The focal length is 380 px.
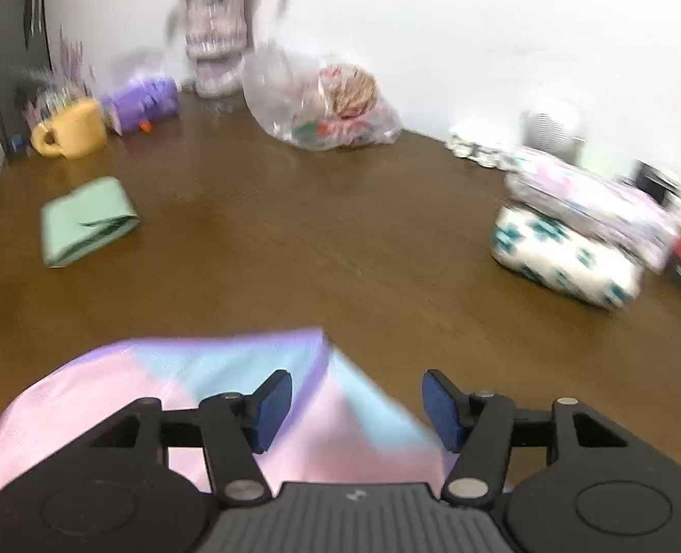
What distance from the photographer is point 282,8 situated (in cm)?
61.2

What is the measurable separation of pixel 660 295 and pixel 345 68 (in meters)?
0.52

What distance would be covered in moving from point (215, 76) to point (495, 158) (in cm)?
57.3

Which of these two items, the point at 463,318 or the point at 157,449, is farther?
the point at 463,318

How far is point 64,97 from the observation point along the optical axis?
1.39 metres

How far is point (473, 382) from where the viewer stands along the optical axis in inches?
9.86

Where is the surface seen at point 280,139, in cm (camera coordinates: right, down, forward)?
(-9.1, -20.4, 54.0)

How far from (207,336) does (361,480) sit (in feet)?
0.51

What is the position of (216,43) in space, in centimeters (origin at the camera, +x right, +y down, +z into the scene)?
(-25.6, -47.3, 64.0)

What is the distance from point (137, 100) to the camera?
571 millimetres

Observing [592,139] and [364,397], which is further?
[592,139]

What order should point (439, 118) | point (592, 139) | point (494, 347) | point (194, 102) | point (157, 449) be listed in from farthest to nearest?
point (194, 102) → point (439, 118) → point (592, 139) → point (494, 347) → point (157, 449)

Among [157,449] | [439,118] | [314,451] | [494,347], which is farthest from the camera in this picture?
[439,118]

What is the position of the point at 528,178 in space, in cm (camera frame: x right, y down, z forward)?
(15.6, -8.3, 28.4)

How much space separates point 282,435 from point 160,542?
187 mm

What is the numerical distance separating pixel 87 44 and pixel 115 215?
1.75m

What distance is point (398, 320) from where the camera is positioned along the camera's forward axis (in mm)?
292

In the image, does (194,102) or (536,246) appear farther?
(194,102)

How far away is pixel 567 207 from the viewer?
27.5 centimetres

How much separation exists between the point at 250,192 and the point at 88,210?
0.20 m

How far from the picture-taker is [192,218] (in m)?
0.39

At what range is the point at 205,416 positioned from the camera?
0.268 feet

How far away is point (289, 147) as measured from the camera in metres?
0.52
